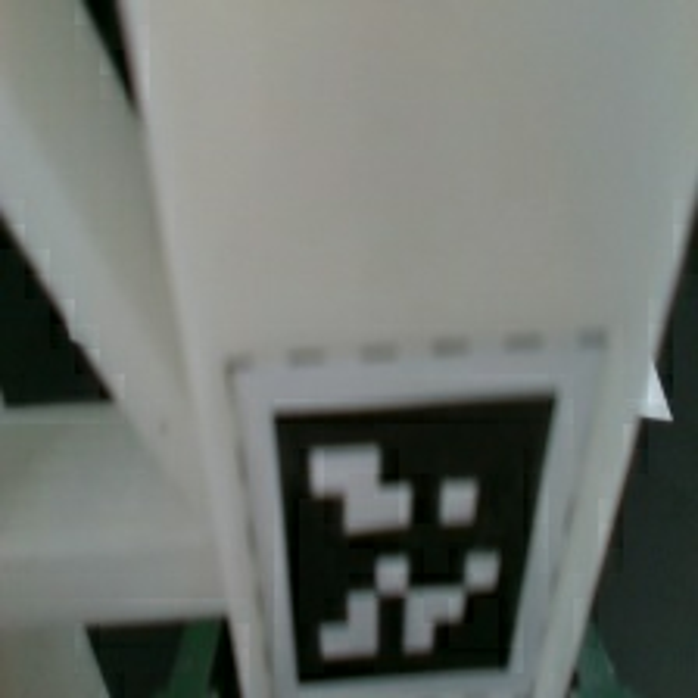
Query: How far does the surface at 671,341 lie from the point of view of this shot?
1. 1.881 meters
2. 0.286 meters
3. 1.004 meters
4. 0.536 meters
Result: 2. 0.286 meters
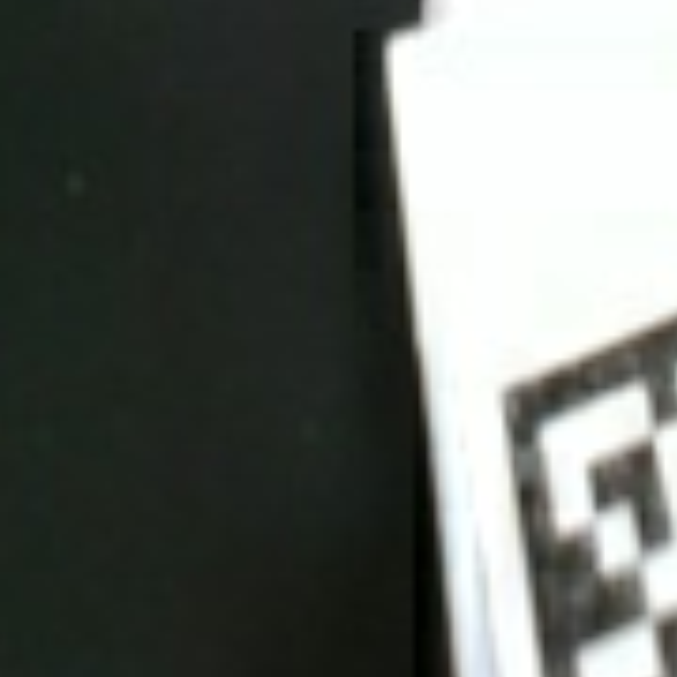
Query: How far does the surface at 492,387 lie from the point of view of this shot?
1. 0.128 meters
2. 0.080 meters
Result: 2. 0.080 meters
